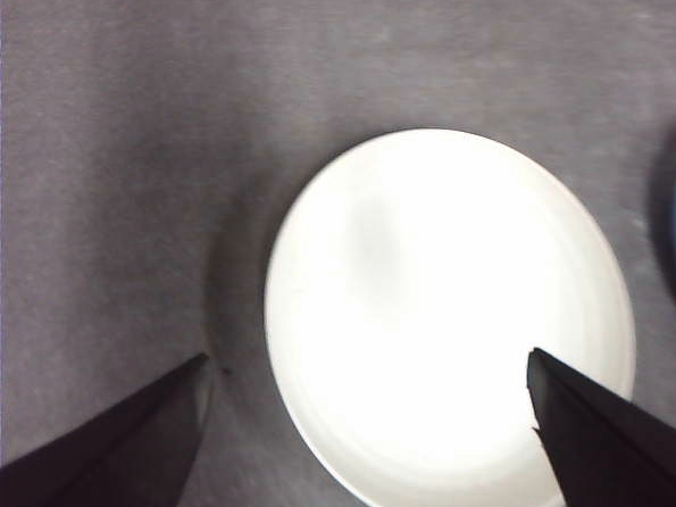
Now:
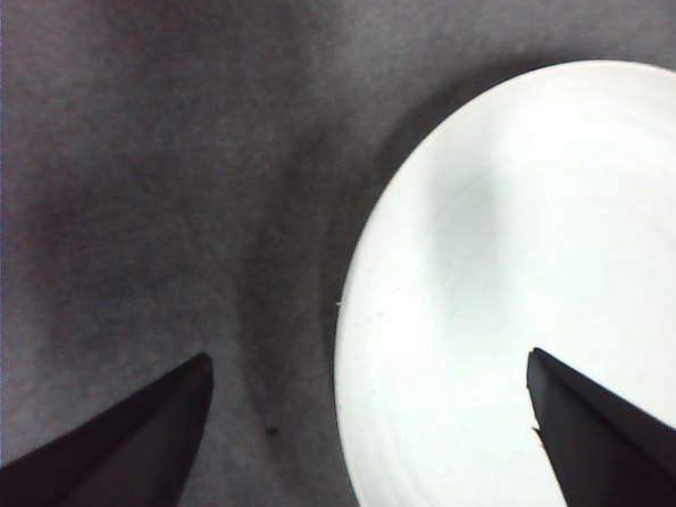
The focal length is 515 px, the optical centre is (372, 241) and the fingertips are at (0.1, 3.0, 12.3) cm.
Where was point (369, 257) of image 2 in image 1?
[287, 248]
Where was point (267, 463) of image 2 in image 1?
[223, 393]
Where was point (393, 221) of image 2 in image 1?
[303, 226]
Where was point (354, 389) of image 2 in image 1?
[282, 349]
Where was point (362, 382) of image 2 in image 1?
[288, 343]
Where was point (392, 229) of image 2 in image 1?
[303, 231]
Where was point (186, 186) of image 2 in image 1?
[170, 210]
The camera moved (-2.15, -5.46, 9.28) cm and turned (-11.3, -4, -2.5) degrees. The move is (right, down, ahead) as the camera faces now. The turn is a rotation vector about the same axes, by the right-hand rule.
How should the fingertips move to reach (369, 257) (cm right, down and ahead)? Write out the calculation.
Match in image 1: (287, 248)
Lens distortion: small
With the camera's turn undone = (287, 248) rotated by (11.3, 4, 2.5) degrees = (325, 143)
Parallax in y = 143 − 257 = -114 px
Pixels from centre = 143 − 241 = -98 px
Depth = (focal length × move down − pixels from centre × move ahead) ÷ parallax = (515 × (-5.46) − (-98) × 9.28) ÷ (-114) = (-2811.9 − (-909.44)) ÷ (-114) = -1902.46 ÷ (-114) = 16.7 cm
Right of the camera = (x − centre x) × depth ÷ focal length = (369 − 372) × 16.7 ÷ 515 = -0.1 cm
Down from the camera = (y − centre y) × depth ÷ focal length = (257 − 241) × 16.7 ÷ 515 = 0.5 cm
Offset = (right, down, depth) − fingertips = (-0.1, 0.5, 16.7) − (0.1, 3.0, 12.3) = (-0.2, -2.5, 4.4) cm
Between the fingers? no
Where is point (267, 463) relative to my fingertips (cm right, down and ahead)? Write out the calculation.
Match in image 1: (223, 393)
Lens distortion: small
With the camera's turn undone = (223, 393) rotated by (11.3, 4, 2.5) degrees = (262, 280)
Parallax in y = 280 − 463 = -183 px
Pixels from centre = 280 − 241 = 39 px
Depth = (focal length × move down − pixels from centre × move ahead) ÷ parallax = (515 × (-5.46) − 39 × 9.28) ÷ (-183) = (-2811.9 − 361.92) ÷ (-183) = -3173.82 ÷ (-183) = 17.3 cm
Right of the camera = (x − centre x) × depth ÷ focal length = (267 − 372) × 17.3 ÷ 515 = -3.5 cm
Down from the camera = (y − centre y) × depth ÷ focal length = (463 − 241) × 17.3 ÷ 515 = 7.5 cm
Offset = (right, down, depth) − fingertips = (-3.5, 7.5, 17.3) − (0.1, 3.0, 12.3) = (-3.6, 4.5, 5.0) cm
Between the fingers? no
